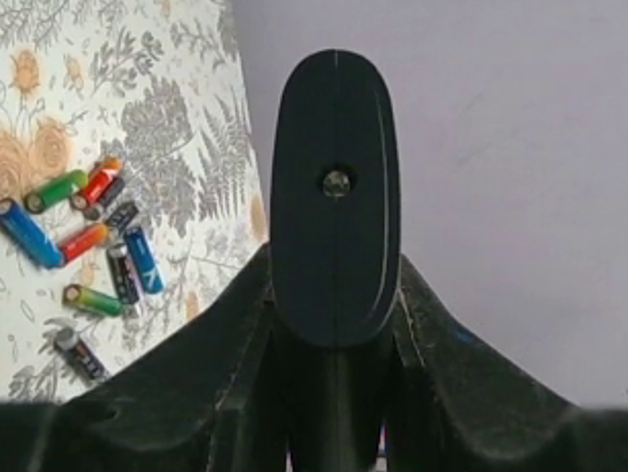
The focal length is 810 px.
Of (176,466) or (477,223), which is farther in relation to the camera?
(477,223)

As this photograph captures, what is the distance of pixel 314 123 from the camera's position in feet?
0.30

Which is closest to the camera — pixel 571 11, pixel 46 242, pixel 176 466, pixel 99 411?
pixel 176 466

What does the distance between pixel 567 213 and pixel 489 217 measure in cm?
7.0

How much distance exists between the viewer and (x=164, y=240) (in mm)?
511

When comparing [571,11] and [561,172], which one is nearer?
[571,11]

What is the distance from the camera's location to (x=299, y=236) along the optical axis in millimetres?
87

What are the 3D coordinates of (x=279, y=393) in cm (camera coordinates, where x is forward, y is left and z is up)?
(9.6, 0.4, -1.8)

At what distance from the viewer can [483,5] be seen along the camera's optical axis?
68.5 centimetres

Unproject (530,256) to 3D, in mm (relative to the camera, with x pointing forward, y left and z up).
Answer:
(744, -202, -18)

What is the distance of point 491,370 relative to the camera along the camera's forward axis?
0.09 meters

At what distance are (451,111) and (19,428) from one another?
0.71 meters

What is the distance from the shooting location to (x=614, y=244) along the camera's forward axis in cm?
72.5

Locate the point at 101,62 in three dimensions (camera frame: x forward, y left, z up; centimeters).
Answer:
(44.2, 11.8, 9.6)

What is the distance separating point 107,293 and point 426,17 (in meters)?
0.41

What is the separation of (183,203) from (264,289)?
43.4 cm

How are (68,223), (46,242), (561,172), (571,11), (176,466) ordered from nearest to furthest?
(176,466), (46,242), (68,223), (571,11), (561,172)

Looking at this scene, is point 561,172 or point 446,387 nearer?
point 446,387

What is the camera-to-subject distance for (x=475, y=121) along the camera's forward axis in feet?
2.35

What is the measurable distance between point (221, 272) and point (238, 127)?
0.442 ft

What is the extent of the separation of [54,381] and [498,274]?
479 mm

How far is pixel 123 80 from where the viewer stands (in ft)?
1.54

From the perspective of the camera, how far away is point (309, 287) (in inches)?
3.36
